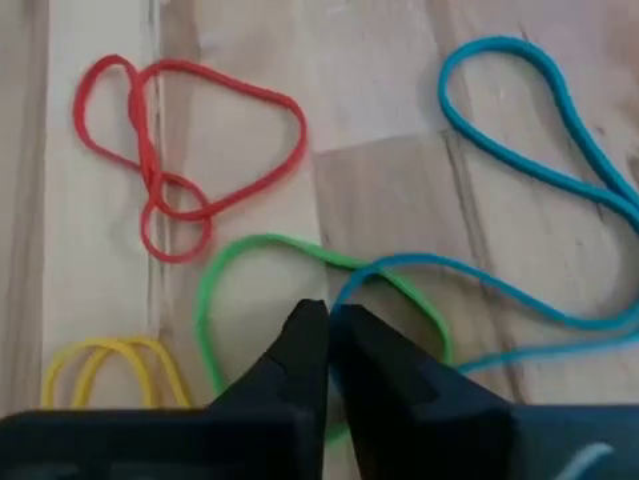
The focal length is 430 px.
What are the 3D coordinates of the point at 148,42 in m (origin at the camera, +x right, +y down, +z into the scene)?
(-0.056, -0.064, 0.137)

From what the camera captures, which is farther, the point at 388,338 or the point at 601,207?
the point at 601,207

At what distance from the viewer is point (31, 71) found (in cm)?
14.4

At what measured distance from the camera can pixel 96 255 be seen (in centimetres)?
12.5

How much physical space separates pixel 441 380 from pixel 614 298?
0.06m

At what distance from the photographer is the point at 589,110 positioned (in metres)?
0.11

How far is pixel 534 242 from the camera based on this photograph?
0.345 ft

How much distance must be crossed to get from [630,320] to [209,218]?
4.12 inches

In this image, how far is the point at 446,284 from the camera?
0.11m

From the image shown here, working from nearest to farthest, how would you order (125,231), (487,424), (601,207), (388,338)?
(487,424), (388,338), (601,207), (125,231)

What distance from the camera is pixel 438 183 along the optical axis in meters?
0.11

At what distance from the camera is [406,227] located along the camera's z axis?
11.1cm

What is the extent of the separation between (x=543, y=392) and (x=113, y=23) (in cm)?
16.6

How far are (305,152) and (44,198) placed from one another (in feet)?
0.28

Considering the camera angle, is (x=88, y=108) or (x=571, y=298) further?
(x=88, y=108)

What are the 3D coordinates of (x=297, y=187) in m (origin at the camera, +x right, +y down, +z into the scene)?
(-0.006, -0.014, 0.118)

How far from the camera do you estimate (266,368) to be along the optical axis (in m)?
0.07

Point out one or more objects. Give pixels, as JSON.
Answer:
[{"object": "red band", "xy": [188, 134]}, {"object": "blue band", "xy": [554, 147]}, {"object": "yellow band", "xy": [108, 367]}]
